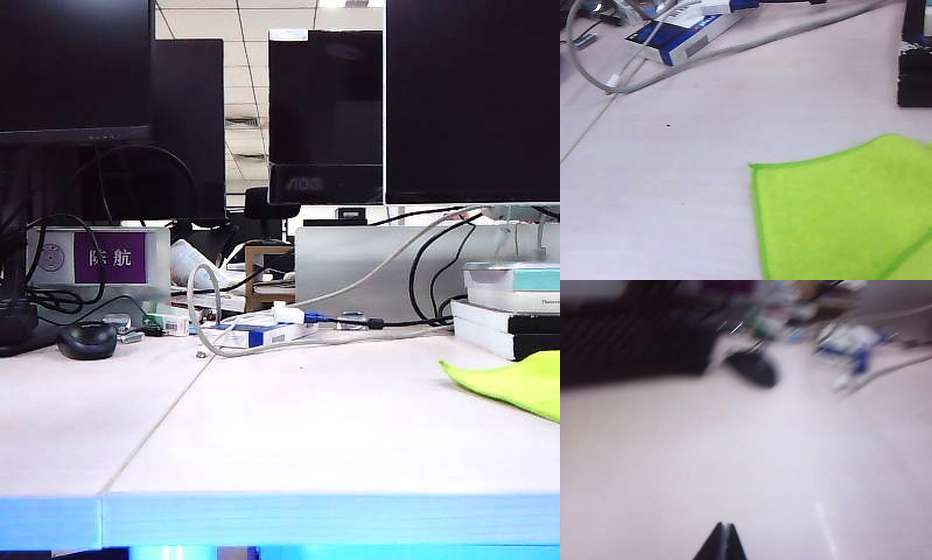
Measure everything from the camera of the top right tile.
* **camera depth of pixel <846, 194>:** 0.347 m.
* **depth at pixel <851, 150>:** 0.378 m.
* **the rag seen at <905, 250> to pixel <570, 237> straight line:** 0.269 m.
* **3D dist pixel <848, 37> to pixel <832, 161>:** 0.212 m.
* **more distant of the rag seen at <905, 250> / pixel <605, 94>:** Pixel <605, 94>.
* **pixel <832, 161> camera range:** 0.378 m.
